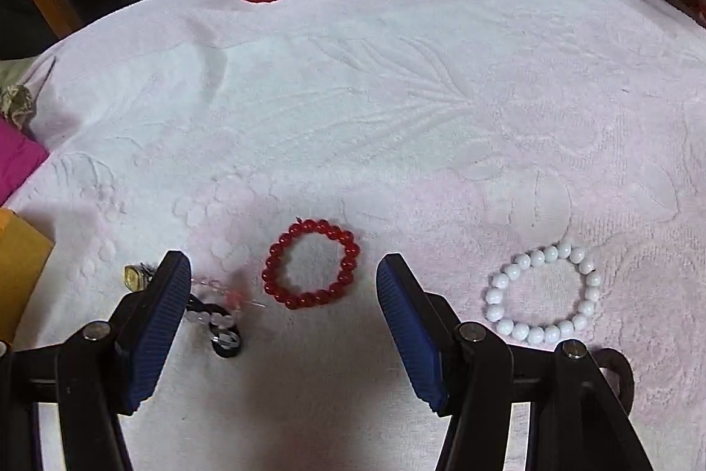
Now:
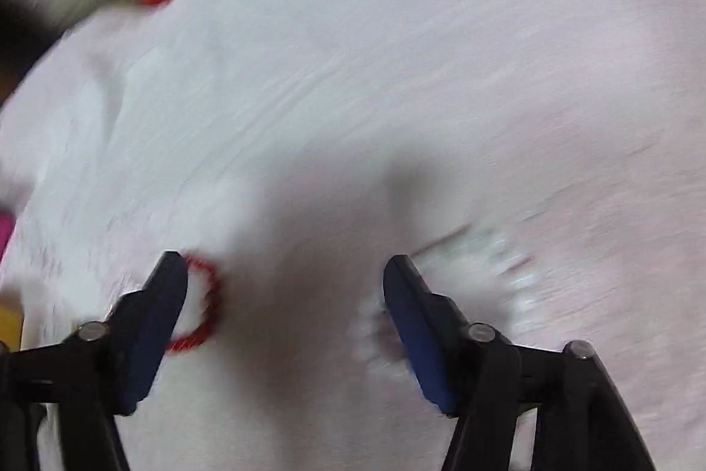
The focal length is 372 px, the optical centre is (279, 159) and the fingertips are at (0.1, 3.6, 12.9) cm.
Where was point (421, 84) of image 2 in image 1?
[533, 141]
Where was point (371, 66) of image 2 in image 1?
[496, 117]
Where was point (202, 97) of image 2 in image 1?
[328, 97]
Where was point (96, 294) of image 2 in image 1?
[181, 240]
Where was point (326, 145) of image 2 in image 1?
[462, 164]
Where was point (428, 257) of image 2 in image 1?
[529, 258]
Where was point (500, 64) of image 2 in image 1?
[587, 143]
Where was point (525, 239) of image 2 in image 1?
[595, 259]
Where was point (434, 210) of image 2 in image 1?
[537, 227]
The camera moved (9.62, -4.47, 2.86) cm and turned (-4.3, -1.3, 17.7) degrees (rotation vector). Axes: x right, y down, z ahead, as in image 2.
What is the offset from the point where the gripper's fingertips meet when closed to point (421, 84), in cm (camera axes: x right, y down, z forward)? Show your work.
Same point in image 1: (533, 141)
Lens distortion: too large to triangulate
Depth by eye ≈ 18.4 cm
Right of the camera ≈ 7.5 cm
Down from the camera ≈ -4.0 cm
From the fingertips = (right, down, depth) - fingertips = (7.5, -4.0, 18.4) - (0.1, 3.6, 12.9) = (7.4, -7.6, 5.5) cm
Between the fingers? no
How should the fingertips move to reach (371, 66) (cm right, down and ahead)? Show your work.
Same point in image 1: (496, 117)
Lens distortion: too large to triangulate
Depth by eye ≈ 20.9 cm
Right of the camera ≈ 5.4 cm
Down from the camera ≈ -5.5 cm
From the fingertips = (right, down, depth) - fingertips = (5.4, -5.5, 20.9) - (0.1, 3.6, 12.9) = (5.3, -9.1, 8.0) cm
Between the fingers? no
